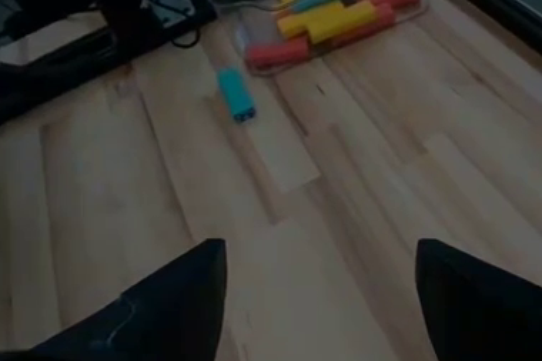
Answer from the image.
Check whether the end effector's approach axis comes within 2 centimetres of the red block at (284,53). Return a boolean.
True
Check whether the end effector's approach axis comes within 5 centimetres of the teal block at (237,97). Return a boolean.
False
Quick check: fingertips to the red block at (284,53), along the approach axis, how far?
44.9 centimetres forward.
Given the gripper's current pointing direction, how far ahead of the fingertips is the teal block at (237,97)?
41.3 centimetres more.
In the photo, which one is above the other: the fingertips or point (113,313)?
The fingertips appear above point (113,313) in the photo.
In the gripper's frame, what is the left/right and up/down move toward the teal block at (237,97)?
Shift 5.8 centimetres left and 4.0 centimetres down.
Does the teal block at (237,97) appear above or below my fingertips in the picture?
In the picture, the teal block at (237,97) is above the fingertips.
